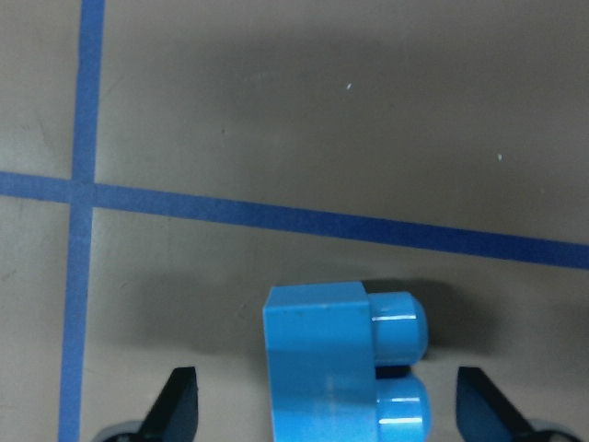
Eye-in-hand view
With respect to the gripper tips, the lateral displacement of the blue block located at 329,331 is 1 mm left.
The camera sees the blue block located at 329,331 at a depth of 148 mm.
